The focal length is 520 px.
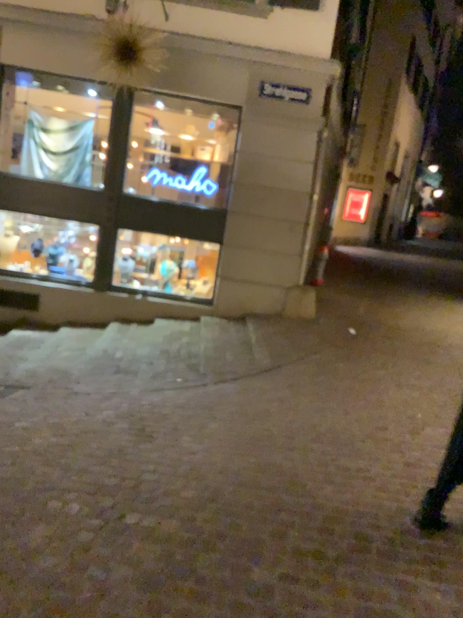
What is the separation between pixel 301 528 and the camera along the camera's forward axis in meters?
2.44

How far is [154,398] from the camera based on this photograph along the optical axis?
443 cm

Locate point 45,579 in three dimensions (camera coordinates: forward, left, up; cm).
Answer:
(202, 72, -108)

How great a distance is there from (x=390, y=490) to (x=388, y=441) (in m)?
0.72

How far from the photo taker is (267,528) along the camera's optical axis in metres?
2.43

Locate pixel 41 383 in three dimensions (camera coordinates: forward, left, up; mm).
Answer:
(4801, 1755, -755)

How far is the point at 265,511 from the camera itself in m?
2.59

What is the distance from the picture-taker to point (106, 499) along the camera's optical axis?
8.68 ft

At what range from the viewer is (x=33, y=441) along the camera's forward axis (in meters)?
3.38

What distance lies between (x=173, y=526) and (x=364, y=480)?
3.84 feet

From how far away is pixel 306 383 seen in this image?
4.88 metres

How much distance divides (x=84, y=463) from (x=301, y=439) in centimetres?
144

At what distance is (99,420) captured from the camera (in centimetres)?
385

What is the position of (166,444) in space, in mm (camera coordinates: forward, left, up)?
(3420, 424, -935)

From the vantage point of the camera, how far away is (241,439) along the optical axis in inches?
140

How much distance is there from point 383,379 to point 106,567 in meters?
3.51

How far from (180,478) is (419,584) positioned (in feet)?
4.41
